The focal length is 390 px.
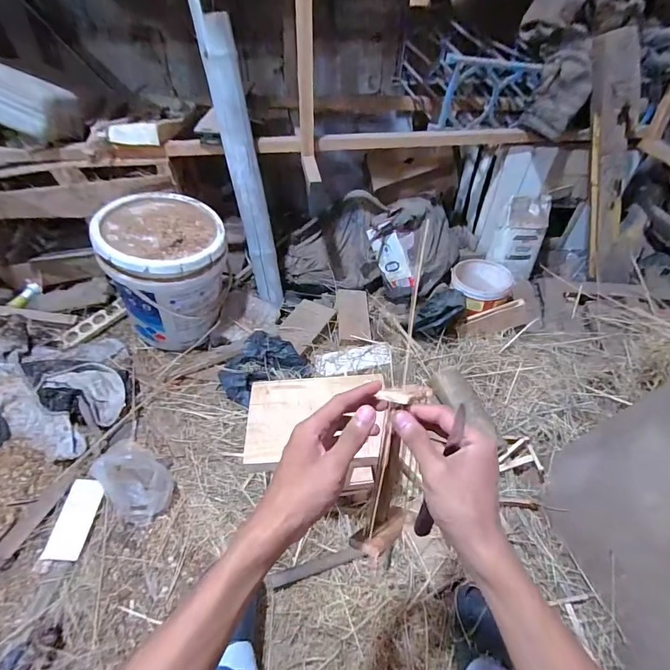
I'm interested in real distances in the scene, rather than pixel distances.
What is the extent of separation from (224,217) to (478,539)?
144.9 cm

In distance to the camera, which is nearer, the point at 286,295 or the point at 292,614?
the point at 292,614

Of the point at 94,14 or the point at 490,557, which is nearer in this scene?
the point at 490,557

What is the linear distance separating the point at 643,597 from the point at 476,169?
4.116 ft

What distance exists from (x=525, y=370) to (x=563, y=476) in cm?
27.8

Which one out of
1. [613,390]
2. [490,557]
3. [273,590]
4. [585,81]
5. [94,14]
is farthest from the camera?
[94,14]

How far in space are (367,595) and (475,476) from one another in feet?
1.860

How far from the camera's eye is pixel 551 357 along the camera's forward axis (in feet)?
3.333

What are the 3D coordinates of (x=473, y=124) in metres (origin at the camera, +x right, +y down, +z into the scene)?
(0.409, -0.610, 1.169)

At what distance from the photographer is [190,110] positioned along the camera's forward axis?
1.179m

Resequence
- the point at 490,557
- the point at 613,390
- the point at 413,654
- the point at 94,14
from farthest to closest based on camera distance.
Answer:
the point at 94,14 > the point at 613,390 > the point at 413,654 > the point at 490,557

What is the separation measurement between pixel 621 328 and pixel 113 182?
1.458 m

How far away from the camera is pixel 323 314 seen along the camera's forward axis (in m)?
1.207

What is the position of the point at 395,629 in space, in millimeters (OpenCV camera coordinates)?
(110, 531, 657)

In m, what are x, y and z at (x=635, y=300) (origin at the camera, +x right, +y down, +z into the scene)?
(0.895, -0.097, 1.125)

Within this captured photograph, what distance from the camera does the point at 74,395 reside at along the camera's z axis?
0.944 m

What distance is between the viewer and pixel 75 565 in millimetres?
755

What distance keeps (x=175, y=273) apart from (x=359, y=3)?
1.077 metres

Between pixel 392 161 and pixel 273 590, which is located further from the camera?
pixel 392 161

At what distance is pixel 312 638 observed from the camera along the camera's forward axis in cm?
65.1

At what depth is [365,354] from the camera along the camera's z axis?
1.125 metres

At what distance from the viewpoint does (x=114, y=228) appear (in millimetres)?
992

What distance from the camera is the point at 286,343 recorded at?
3.571ft
